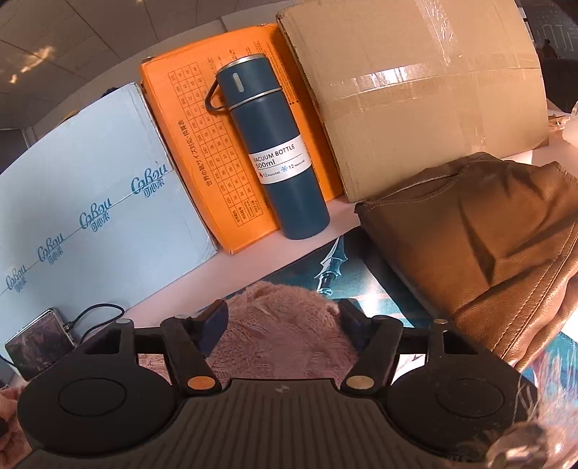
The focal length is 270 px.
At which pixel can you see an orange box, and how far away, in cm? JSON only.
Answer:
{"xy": [202, 152], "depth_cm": 30.8}

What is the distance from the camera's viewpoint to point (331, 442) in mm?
38

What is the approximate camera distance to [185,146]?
29.8cm

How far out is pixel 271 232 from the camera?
1.218 feet

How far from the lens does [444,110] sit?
273 millimetres

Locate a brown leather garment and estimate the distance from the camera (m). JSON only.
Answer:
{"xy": [488, 245], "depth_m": 0.144}

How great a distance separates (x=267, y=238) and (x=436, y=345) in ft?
1.001

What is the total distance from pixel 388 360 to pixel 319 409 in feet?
0.091

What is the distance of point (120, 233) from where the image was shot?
30.8 cm

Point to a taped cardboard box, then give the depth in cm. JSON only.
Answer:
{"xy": [415, 90], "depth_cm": 26.6}

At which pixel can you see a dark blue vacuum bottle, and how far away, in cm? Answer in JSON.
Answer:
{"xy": [275, 152], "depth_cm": 27.6}

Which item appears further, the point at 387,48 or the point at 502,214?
the point at 387,48

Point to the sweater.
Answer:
(278, 332)

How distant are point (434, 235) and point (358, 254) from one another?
0.085 meters

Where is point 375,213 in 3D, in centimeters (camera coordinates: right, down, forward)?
(8.6, -2.4, 23.2)

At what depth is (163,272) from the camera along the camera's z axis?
347 mm

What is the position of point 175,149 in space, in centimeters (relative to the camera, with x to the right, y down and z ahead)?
(-12.7, -11.0, 29.9)

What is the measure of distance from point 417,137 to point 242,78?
0.224m

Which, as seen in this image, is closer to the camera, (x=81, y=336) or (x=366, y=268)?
(x=366, y=268)

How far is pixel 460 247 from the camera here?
158 mm

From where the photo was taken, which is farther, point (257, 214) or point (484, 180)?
point (257, 214)

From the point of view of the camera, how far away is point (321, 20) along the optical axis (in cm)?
23.7
